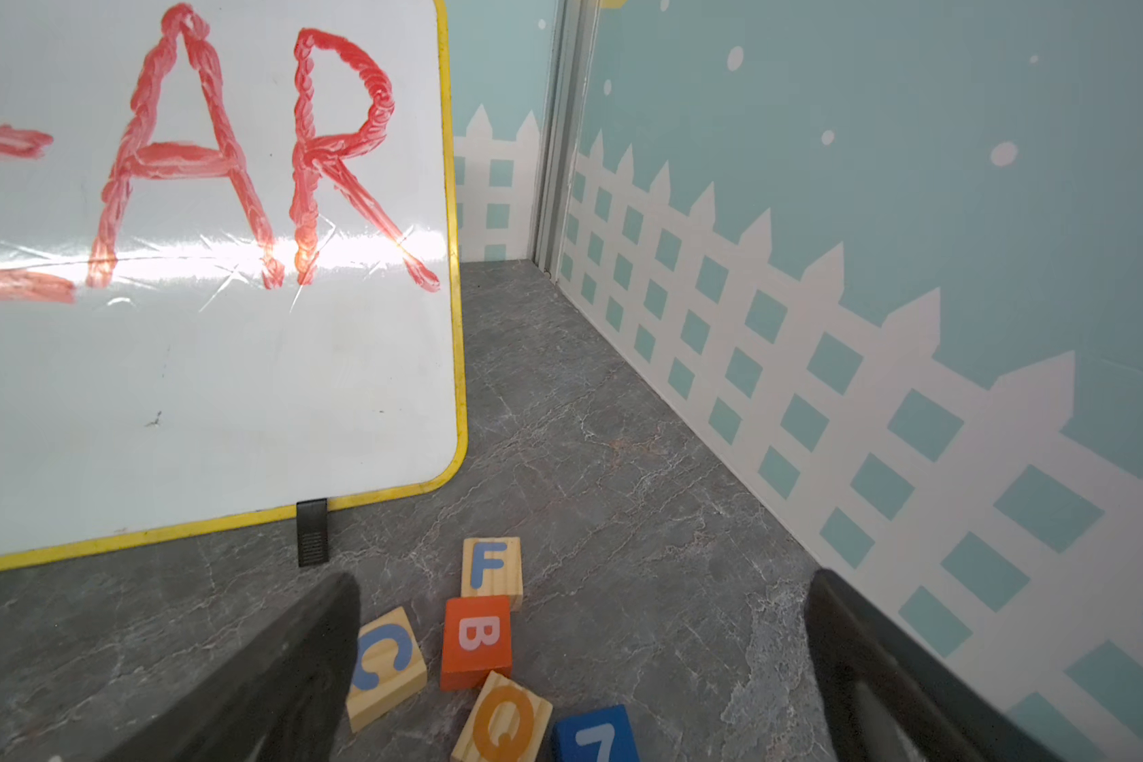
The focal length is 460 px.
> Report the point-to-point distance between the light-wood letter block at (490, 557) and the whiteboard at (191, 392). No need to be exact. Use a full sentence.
Between the light-wood letter block at (490, 557) and the whiteboard at (191, 392), the distance is 157 mm.
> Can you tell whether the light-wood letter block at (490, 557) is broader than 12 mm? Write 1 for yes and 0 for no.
1
